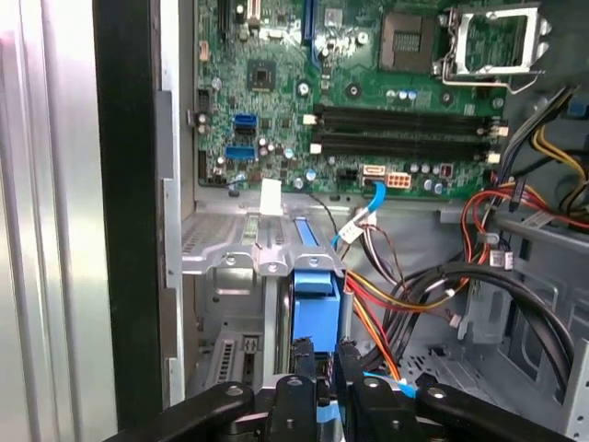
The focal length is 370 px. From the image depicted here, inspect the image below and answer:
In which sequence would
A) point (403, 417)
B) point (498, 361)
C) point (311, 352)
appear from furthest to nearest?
point (498, 361) → point (311, 352) → point (403, 417)

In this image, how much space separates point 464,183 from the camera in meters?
0.31

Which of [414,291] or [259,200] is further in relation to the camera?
[259,200]

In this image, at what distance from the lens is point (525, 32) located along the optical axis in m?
0.27

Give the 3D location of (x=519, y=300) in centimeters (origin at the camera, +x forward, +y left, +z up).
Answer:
(24.7, -15.4, -5.2)

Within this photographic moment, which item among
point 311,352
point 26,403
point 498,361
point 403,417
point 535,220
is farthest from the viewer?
point 26,403

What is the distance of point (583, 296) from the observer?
8.67 inches

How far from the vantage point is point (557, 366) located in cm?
21.7

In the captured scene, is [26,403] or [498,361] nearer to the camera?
[498,361]

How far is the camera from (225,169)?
29.2 cm

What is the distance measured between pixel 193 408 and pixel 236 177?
0.21 metres

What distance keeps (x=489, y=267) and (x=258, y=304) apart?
7.66 inches

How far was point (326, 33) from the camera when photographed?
27.8 cm

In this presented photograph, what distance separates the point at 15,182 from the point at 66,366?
0.570 feet

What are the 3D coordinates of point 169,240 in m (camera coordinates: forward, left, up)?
(0.147, 0.051, -0.006)

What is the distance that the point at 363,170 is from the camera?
29.3cm

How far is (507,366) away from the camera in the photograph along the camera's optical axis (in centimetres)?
28.6

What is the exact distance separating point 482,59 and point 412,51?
58 millimetres

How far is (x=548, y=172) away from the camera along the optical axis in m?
0.32

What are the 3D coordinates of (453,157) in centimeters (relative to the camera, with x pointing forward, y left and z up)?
(30.1, -13.2, 5.7)

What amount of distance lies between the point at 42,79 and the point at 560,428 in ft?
1.39

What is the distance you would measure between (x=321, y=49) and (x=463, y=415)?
0.859 feet

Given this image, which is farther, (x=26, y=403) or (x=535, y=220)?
(x=26, y=403)
